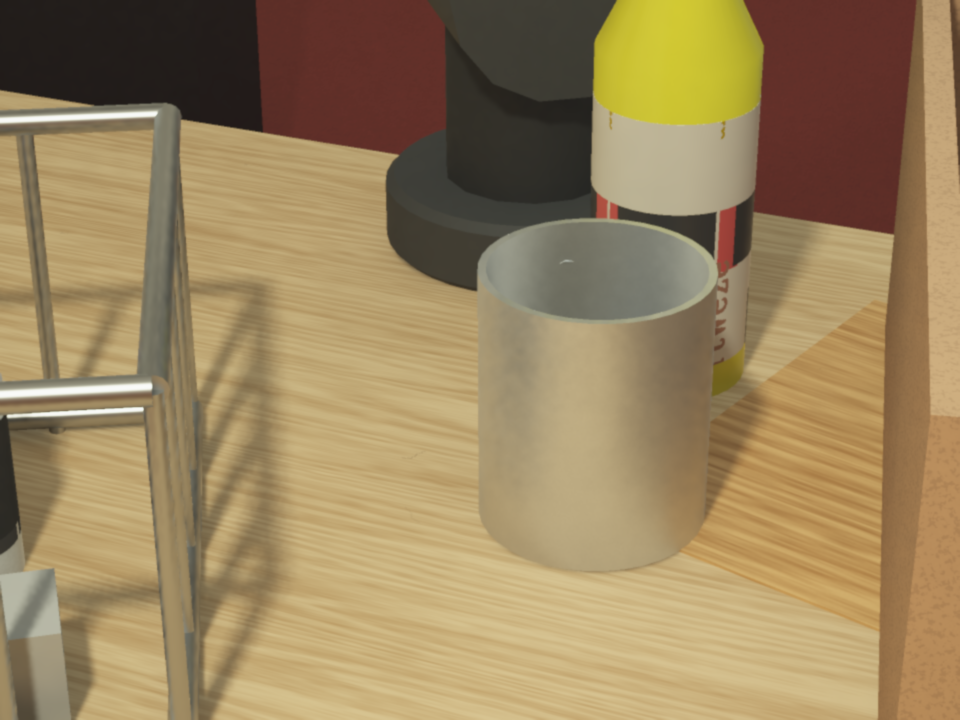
By what amount is pixel (182,11) deeper than the mug near (594,391) (cm)?
Compared with the mug near (594,391), pixel (182,11) is farther from the lens by 179.1 cm.
By what amount is pixel (714,411) deeper than pixel (944,283) (cm)?
Compared with pixel (944,283), pixel (714,411) is farther from the lens by 28.1 cm.
By what amount is pixel (191,175) deeper than pixel (656,677) (cm)?
Compared with pixel (656,677), pixel (191,175) is farther from the lens by 37.1 cm.
Kindly provide the distance between the mug near (594,391) and pixel (714,411). (in cm)
From the mug near (594,391) to pixel (714,411) it is 15.1 cm.
Measure pixel (191,175) to pixel (157,324), straight line. (in cm)
A string stretched from pixel (191,175) to pixel (157,324) would measure 45.4 cm.
Checking: how far is pixel (177,362) from my camera right now (cm)?
Pixel (177,362) appears at a camera distance of 74.3 cm.
In this photo, does pixel (157,324) lie less than 100 cm from the point the shot was taken from? True or false?
true
